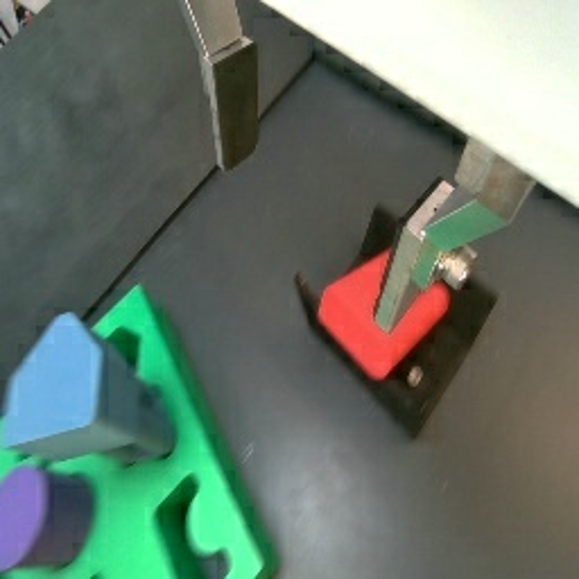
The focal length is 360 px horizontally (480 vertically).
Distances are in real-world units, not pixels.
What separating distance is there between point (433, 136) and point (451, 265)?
33.4 cm

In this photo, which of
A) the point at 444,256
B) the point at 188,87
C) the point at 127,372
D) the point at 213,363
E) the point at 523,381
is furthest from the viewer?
the point at 188,87

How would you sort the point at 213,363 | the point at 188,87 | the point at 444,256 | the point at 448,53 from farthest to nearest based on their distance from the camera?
the point at 188,87, the point at 213,363, the point at 444,256, the point at 448,53

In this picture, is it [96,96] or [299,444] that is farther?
[96,96]

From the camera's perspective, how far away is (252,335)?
36.0cm

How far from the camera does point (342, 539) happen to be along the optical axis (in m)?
0.277

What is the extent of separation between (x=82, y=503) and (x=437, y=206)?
11.66 inches

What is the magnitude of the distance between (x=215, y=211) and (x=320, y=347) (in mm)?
187

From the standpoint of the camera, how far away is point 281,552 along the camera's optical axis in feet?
0.930

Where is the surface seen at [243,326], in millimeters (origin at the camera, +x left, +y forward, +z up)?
(41, 366, -27)

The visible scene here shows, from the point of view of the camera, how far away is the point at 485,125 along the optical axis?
0.215 feet

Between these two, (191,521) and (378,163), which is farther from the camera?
(378,163)

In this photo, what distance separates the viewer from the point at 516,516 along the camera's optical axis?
255 millimetres

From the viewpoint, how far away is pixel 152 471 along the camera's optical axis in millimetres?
281

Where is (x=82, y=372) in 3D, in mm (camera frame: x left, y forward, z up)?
(117, 206, -35)

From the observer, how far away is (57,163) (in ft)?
1.278

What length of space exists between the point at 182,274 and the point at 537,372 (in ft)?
1.156

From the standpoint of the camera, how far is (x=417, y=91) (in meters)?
0.072

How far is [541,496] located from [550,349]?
0.090m

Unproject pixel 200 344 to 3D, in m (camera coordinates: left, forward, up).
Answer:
(0.086, 0.370, -0.042)

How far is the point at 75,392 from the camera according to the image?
20.2 cm

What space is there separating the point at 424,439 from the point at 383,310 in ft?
0.633

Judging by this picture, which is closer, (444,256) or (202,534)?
(444,256)
